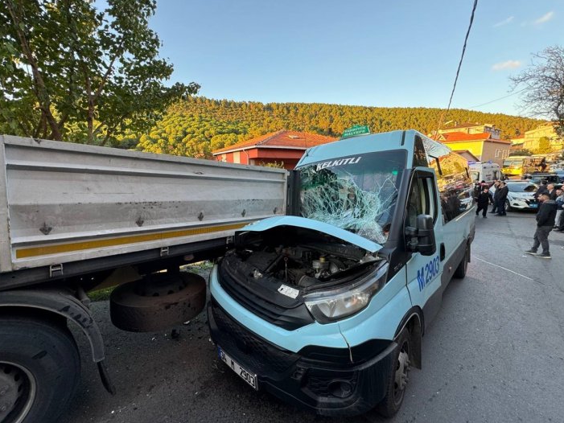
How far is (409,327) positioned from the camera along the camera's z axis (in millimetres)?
2470

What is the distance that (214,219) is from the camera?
3.01 meters

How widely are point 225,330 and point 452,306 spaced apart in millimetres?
3918

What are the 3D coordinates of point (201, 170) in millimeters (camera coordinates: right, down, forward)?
(-850, -428, 2761)

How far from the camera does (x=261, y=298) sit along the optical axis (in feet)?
7.04

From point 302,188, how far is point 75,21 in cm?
474

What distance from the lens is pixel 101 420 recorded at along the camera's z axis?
7.04 feet

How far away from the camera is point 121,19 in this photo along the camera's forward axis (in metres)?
4.92

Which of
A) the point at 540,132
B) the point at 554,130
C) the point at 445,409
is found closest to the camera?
the point at 445,409

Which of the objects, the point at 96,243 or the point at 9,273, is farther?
the point at 96,243

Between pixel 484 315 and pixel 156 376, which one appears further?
pixel 484 315

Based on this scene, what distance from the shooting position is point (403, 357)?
2372mm

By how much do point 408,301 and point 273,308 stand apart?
120 centimetres

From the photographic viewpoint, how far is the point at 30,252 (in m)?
1.68

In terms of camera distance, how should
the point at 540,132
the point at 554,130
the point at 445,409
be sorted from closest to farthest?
the point at 445,409 → the point at 554,130 → the point at 540,132

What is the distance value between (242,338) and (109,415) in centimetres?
132

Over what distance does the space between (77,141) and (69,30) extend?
2.05 m

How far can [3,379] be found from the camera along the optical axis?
1687 mm

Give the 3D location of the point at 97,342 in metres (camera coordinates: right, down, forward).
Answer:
(-1.40, 0.99, 1.99)

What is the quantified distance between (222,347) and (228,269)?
70 centimetres

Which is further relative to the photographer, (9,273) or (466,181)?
(466,181)

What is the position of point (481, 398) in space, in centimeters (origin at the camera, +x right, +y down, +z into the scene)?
(185, 174, 251)

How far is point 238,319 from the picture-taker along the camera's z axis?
2.15 m
